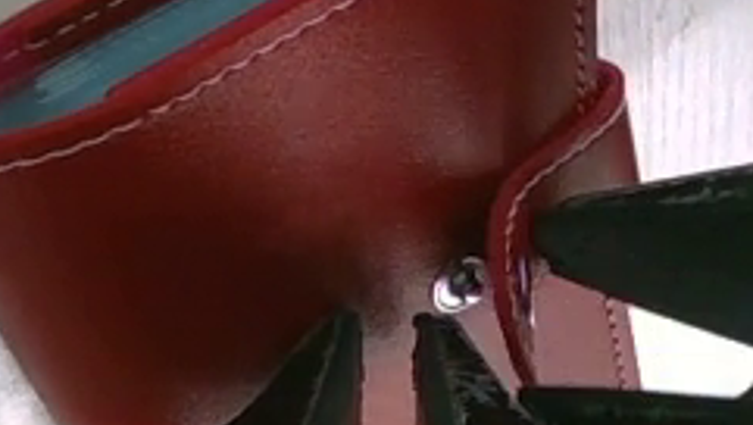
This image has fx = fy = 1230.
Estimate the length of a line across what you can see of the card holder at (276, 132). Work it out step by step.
Real size ≈ 8.2 cm
Opposite edges: (52, 411), (617, 70)
Size in pixels = √((617 − 52)² + (411 − 70)²) = 660 px
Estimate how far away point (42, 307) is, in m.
0.127
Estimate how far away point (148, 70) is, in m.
0.119
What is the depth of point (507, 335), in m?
0.161
